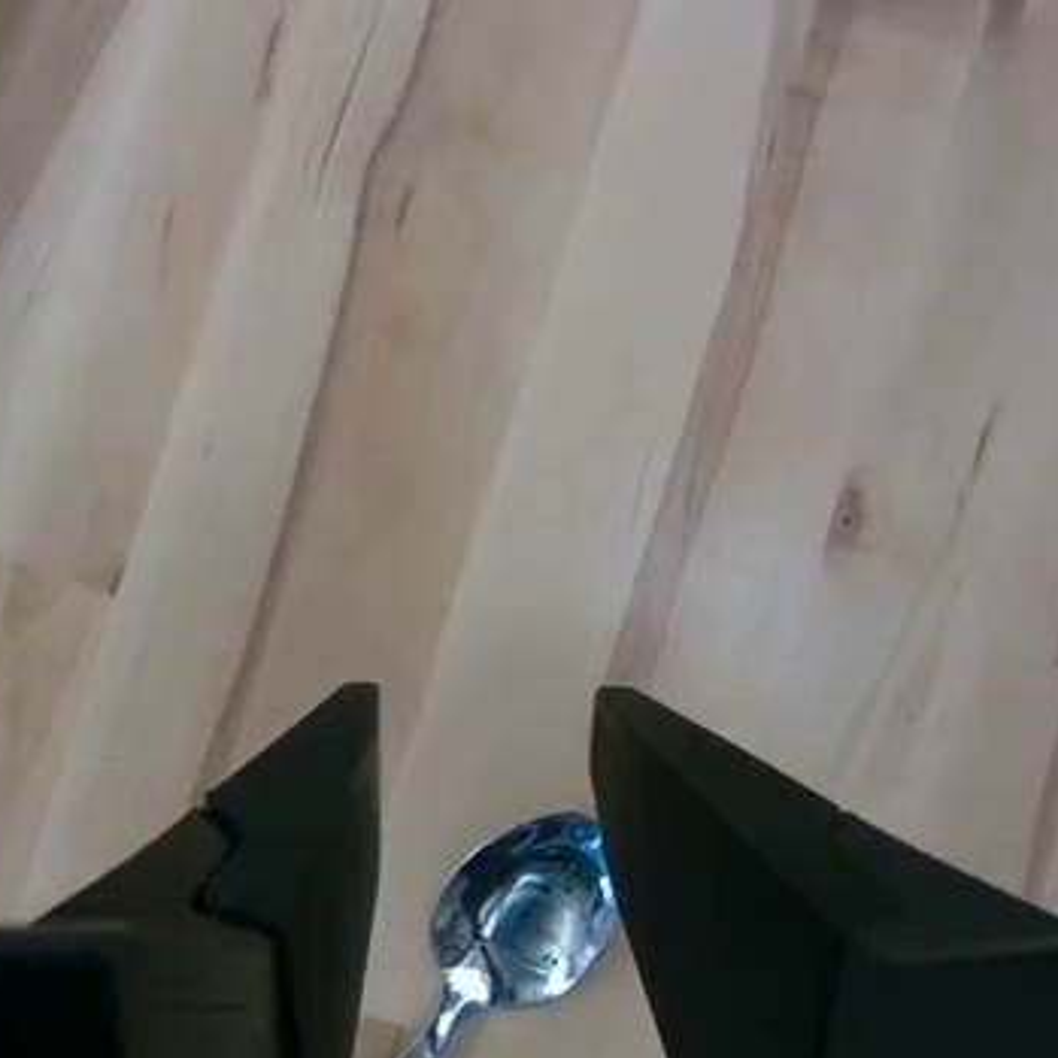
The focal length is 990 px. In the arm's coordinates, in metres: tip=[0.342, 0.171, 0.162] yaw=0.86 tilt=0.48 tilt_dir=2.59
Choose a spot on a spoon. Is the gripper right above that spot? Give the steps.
Spoon: pixel (529, 910)
Going straight down, the gripper lands at: (490, 698)
Gap right in the picture ≈ 0.008 m
Gap up in the picture ≈ -0.050 m
Picture right, in the arm's axes = (cos(yaw), sin(yaw)) = (cos(0.86), sin(0.86)) = (0.652, 0.758)
Picture up, in the arm's axes = (-sin(yaw), cos(yaw)) = (-0.758, 0.652)
Move = gap right × picture right + gap up × picture up = 0.008 × (0.652, 0.758) + (-0.050) × (-0.758, 0.652) = (0.043, -0.027) m
New position = tip + move = (0.342, 0.171) + (0.043, -0.027) = (0.385, 0.144) m
Distance to move = √(0.043² + (-0.027)²) = 0.051 m
Lined up (within 0.02 m)? 0.051 ≥ 0.02, so no
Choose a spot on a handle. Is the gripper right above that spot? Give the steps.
Handle: pixel (462, 1004)
Going straight down, the gripper lands at: (490, 698)
Gap right in the picture ≈ -0.009 m
Gap up in the picture ≈ -0.080 m
Picture right, in the arm's axes = (cos(yaw), sin(yaw)) = (cos(0.86), sin(0.86)) = (0.652, 0.758)
Picture up, in the arm's axes = (-sin(yaw), cos(yaw)) = (-0.758, 0.652)
Move = gap right × picture right + gap up × picture up = -0.009 × (0.652, 0.758) + (-0.080) × (-0.758, 0.652) = (0.055, -0.059) m
New position = tip + move = (0.342, 0.171) + (0.055, -0.059) = (0.397, 0.112) m
Distance to move = √(0.055² + (-0.059)²) = 0.081 m
Lined up (within 0.02 m)? 0.081 ≥ 0.02, so no
